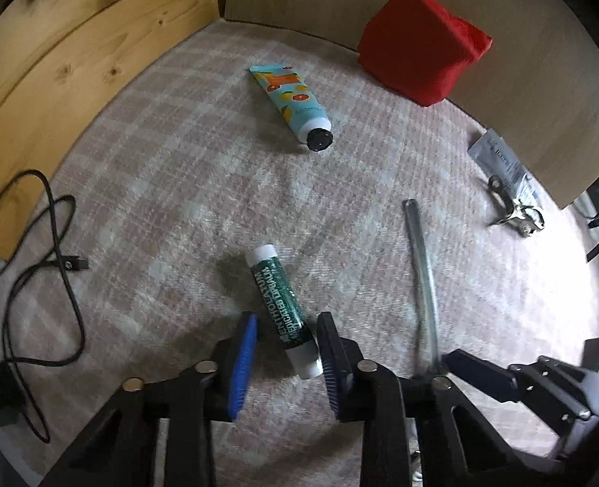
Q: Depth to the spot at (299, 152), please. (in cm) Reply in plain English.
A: Maybe 14.6 cm.
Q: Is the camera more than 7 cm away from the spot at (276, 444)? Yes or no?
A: yes
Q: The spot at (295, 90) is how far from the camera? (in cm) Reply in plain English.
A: The spot at (295, 90) sits about 14.7 cm away.
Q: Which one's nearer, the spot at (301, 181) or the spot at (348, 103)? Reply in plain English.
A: Closer: the spot at (301, 181)
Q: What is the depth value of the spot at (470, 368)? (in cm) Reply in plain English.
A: Looks like 10.4 cm.
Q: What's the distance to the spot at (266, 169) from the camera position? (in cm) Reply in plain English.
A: 13.9 cm, roughly.
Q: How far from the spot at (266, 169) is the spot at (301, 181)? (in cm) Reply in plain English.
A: The distance is about 2.1 cm.
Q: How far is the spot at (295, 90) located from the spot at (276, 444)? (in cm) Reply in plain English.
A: I'd say 21.2 cm.
